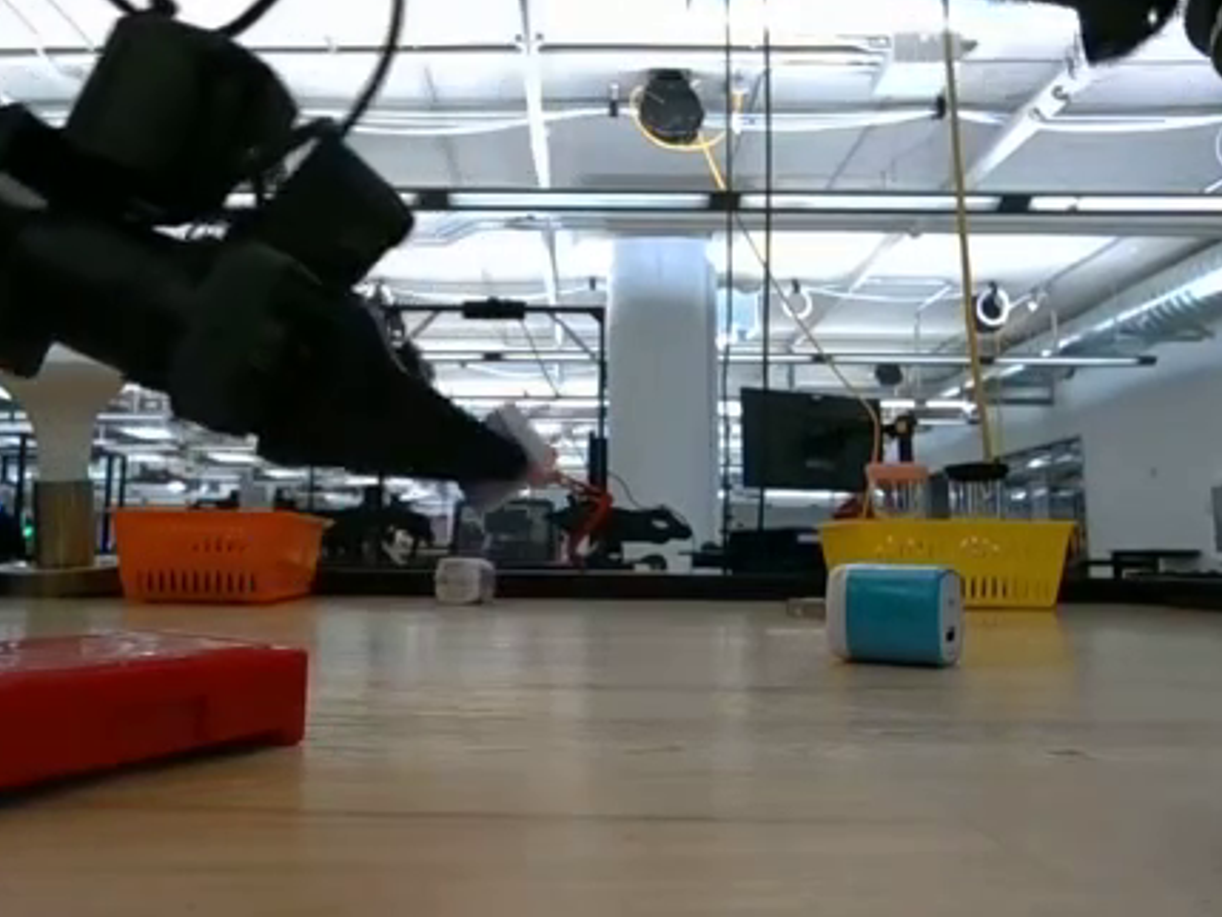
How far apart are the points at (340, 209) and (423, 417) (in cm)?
8.4
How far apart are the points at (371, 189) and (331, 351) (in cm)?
7.1
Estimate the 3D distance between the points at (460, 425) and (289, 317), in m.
0.067
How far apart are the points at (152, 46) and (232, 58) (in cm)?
2.9
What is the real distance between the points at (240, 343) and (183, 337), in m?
0.017
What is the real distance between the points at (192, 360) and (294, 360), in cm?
4.5
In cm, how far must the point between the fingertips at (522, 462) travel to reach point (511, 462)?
1.8
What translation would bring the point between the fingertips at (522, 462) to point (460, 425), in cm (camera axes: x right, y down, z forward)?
-2.1, -1.3, -2.1
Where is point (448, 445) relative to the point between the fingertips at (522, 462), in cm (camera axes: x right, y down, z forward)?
-2.5, -0.6, -2.2
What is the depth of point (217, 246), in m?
0.266
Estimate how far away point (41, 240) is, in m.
0.342
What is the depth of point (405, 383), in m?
0.322
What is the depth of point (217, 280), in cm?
26.5
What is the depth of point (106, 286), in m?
0.338
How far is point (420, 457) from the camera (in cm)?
32.4
